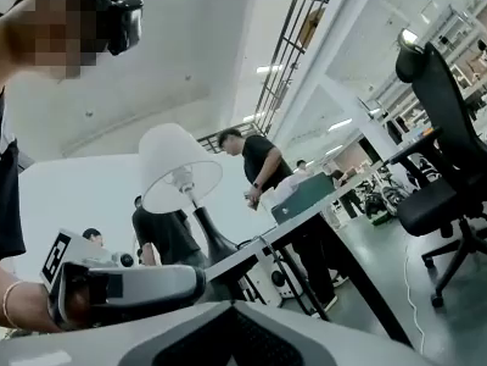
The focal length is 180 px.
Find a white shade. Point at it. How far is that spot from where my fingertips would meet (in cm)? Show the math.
Where the fingertips would meet: at (225, 297), depth ≈ 10.7 cm
White shade: at (173, 160), depth ≈ 35.7 cm
Ahead = object depth − fingertip depth = 35.7 − 10.7 = 25.0 cm
Right of the fingertips ≈ -12.2 cm
Down from the fingertips ≈ -15.6 cm
Distance = √(ahead² + right² + down²) = √(25.0² + (-12.2)² + (-15.6)²) = 31.9 cm
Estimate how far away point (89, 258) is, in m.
0.161
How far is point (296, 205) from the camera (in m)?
0.598
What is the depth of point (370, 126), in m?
2.219
